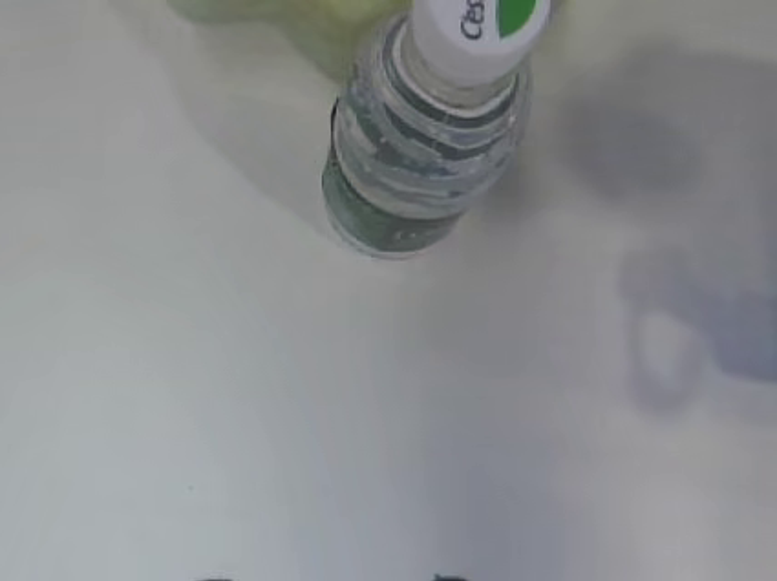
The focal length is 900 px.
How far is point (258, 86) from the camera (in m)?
0.394
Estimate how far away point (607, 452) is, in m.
0.395
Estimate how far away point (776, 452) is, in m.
0.398
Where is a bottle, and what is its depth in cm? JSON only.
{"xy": [432, 128], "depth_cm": 25.9}
